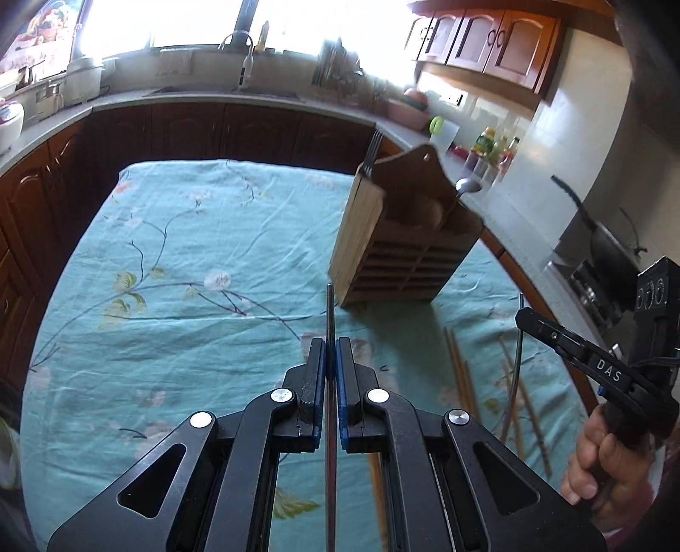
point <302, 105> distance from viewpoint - 97.6 cm
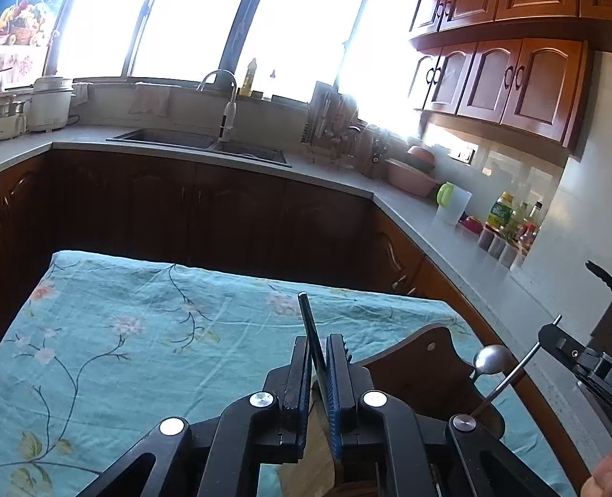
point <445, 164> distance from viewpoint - 152.4 cm
